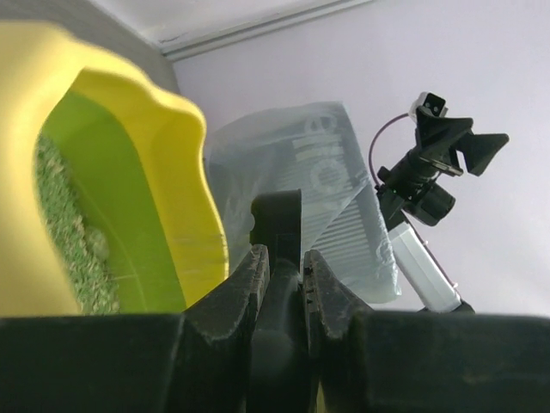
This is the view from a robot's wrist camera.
Operator: Compute the norm of the vector from the surface at [58, 45] to the surface at [214, 249].
Robot: roughly 24 centimeters
Operator: I'd like the distance from the camera to the surface at [165, 277].
Robot: Somewhere near 38 centimeters.
Operator: i need the depth for the surface at [459, 77]
Robot: 89 centimeters from the camera.
Operator: Of the surface at [58, 45] and the surface at [214, 249], which lies nearer to the camera?
Robot: The surface at [58, 45] is closest.
Operator: Do you think the surface at [260, 263] or the surface at [176, 204] is closer to the camera?
Robot: The surface at [260, 263], by the look of it.
Operator: From the camera, how far is the surface at [114, 256]?
Robot: Roughly 37 centimeters.
Operator: How far is it from the surface at [176, 204] over to the surface at [260, 263]?
Robot: Roughly 26 centimeters.
